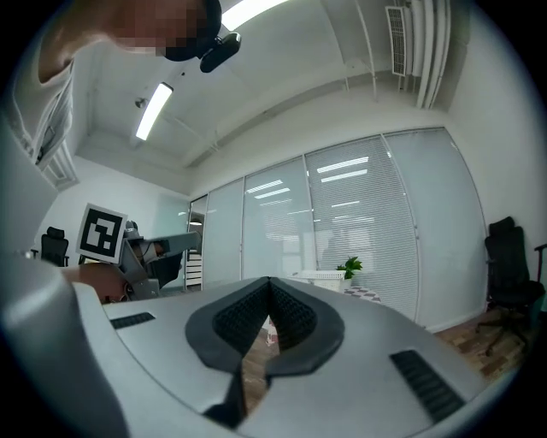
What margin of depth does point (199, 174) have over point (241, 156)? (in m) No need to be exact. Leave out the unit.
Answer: 0.8
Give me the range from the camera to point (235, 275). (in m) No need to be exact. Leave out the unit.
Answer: 1.9
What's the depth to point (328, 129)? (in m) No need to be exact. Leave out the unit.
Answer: 1.6
